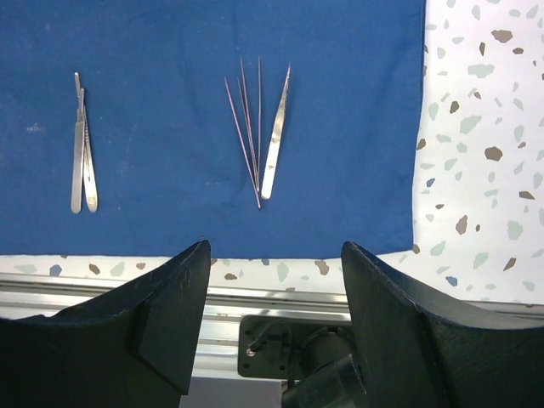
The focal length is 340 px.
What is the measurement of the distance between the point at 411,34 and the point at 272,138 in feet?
0.552

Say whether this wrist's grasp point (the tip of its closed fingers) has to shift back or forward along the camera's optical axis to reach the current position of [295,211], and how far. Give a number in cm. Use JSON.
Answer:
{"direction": "forward", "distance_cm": 19.9}

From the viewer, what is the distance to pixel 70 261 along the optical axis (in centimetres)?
35.9

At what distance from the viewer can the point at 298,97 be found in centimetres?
32.9

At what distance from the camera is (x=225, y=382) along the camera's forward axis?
384mm

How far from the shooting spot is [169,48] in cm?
31.8

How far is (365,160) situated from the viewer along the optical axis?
0.340 m

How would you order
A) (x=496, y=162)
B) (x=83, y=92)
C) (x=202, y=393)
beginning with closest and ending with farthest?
(x=83, y=92) → (x=496, y=162) → (x=202, y=393)

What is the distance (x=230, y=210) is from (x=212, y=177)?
3.9cm

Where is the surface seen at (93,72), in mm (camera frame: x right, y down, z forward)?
(-180, -132, 320)

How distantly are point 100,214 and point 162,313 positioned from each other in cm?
30.2

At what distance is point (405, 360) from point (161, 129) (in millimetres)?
315

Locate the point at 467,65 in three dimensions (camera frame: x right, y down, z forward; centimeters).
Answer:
(18.9, -14.4, 33.1)

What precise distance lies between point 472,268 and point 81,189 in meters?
0.427

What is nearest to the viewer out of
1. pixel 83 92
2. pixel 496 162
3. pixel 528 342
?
pixel 528 342

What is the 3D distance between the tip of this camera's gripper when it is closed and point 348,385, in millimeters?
156

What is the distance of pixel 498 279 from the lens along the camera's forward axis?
0.370 m

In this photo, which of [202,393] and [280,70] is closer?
[280,70]

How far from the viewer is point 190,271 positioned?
0.116 m

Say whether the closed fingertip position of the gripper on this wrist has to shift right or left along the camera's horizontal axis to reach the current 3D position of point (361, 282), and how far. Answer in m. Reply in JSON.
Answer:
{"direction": "right", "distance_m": 0.030}

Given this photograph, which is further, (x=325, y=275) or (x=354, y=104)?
(x=325, y=275)

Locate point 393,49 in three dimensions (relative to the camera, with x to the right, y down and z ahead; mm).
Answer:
(111, -155, 323)

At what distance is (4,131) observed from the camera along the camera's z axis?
0.330 metres

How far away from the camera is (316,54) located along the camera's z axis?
0.322m

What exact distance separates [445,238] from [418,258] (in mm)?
36

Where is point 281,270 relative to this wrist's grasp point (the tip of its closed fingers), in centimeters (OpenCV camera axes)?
(0.5, 4.9, 21.4)
